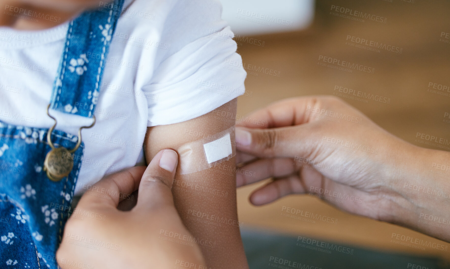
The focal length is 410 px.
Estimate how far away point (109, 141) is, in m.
0.323
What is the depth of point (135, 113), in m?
0.332
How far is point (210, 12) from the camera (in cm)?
34.2
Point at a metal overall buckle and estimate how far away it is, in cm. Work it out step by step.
Location: (61, 155)
Endpoints: (52, 180), (93, 115)
Apparent span = √((93 − 52)² + (180 − 115)²) = 77 px
True span ≈ 5.6 cm
Depth = focal length × true span / apparent span = 410 × 5.6 / 77 = 29.8 cm
